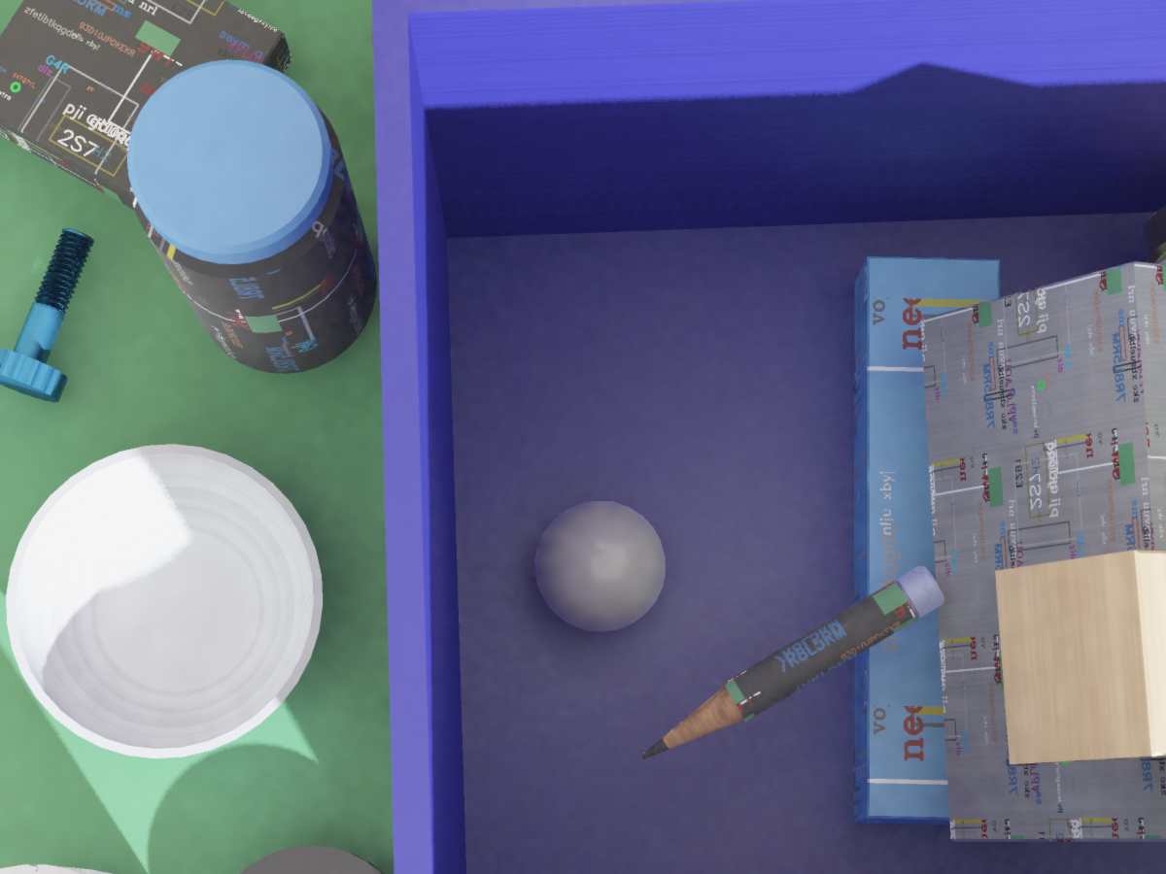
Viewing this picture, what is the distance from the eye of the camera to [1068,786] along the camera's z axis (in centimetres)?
71.7

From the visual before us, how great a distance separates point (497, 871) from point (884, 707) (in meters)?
0.139

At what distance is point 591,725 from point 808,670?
100 mm

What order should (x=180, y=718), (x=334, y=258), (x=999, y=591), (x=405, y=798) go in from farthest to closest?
(x=180, y=718) > (x=334, y=258) > (x=999, y=591) > (x=405, y=798)

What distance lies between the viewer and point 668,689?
829 mm

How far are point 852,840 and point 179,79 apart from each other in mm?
330

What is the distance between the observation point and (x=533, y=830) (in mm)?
820

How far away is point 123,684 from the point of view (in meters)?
0.825

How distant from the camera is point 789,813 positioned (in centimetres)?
82.2

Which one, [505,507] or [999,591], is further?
[505,507]

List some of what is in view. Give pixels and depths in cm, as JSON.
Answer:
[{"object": "ball", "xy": [600, 566], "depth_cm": 79.4}, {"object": "block", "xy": [1084, 657], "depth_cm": 64.2}]

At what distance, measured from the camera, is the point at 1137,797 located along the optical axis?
694 millimetres

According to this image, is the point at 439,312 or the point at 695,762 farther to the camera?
the point at 695,762

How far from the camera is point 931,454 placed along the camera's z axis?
0.773m

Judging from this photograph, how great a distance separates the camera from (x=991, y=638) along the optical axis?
74.7cm

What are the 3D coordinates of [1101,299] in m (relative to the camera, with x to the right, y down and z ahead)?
(0.148, -0.039, 0.713)

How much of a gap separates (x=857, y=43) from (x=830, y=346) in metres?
0.187

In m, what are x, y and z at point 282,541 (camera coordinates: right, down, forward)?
(-0.099, 0.035, 0.824)
